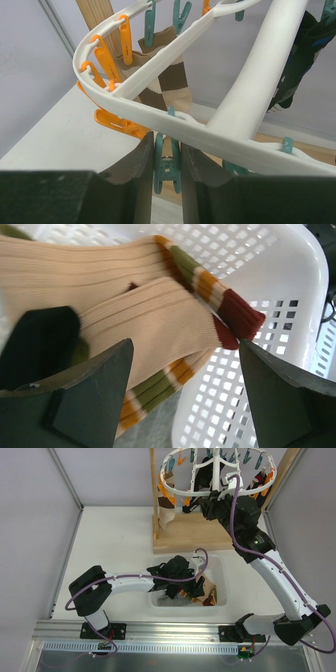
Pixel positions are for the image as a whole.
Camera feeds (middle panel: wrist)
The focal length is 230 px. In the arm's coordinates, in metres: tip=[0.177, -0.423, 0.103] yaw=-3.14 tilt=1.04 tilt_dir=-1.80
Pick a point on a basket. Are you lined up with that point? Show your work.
Basket: at (291, 245)
Spot straight below the gripper: (154, 349)
Gap right in the image ≈ 0.095 m
Gap up in the image ≈ 0.085 m
Image right, in the arm's axes = (cos(yaw), sin(yaw)) = (cos(-3.14), sin(-3.14)) = (-1.000, -0.002)
Image up, in the arm's axes = (-sin(yaw), cos(yaw)) = (0.002, -1.000)
Move = gap right × image right + gap up × image up = 0.095 × (-1.000, -0.002) + 0.085 × (0.002, -1.000) = (-0.095, -0.085) m
Target = tip + move = (0.177, -0.423) + (-0.095, -0.085) = (0.082, -0.508) m
Length of the move = √((-0.095)² + (-0.085)²) = 0.127 m
Lined up (within 0.02 m)? 0.127 ≥ 0.02, so no
